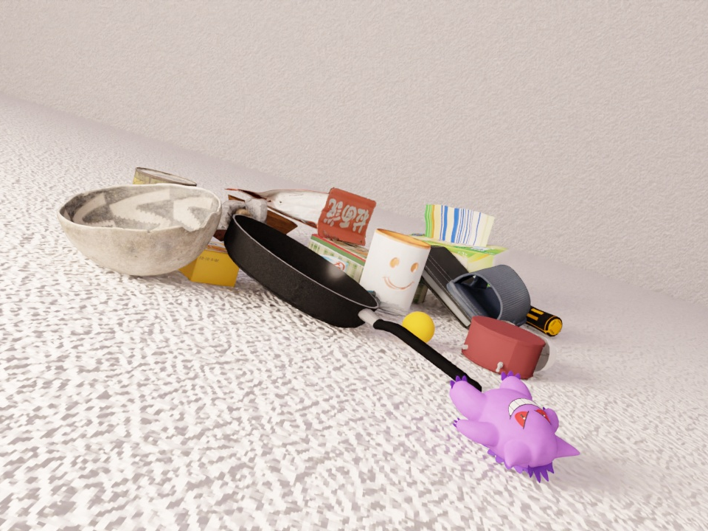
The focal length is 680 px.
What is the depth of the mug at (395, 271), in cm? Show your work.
Edges: (406, 235), (382, 309)
True size: about 11.2 cm
Size in the image = sqrt((406 - 382)^2 + (309 - 235)^2) = 78 px
Distance = focal length * true size / size in the image = 680 * 11.2 / 78 = 97.6 cm
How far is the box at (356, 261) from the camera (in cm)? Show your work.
Edges: (323, 237), (418, 301)
True size: about 19.0 cm
Size in the image = sqrt((418 - 323)^2 + (301 - 237)^2) = 115 px
Distance = focal length * true size / size in the image = 680 * 19.0 / 115 = 112.3 cm
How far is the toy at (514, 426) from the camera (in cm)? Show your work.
Edges: (455, 378), (552, 472)
True size: about 10.8 cm
Size in the image = sqrt((552 - 455)^2 + (472 - 378)^2) = 135 px
Distance = focal length * true size / size in the image = 680 * 10.8 / 135 = 54.4 cm
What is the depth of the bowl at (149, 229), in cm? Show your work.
Edges: (57, 217), (221, 212)
True size: about 18.5 cm
Size in the image = sqrt((221 - 57)^2 + (217 - 212)^2) = 164 px
Distance = focal length * true size / size in the image = 680 * 18.5 / 164 = 76.7 cm
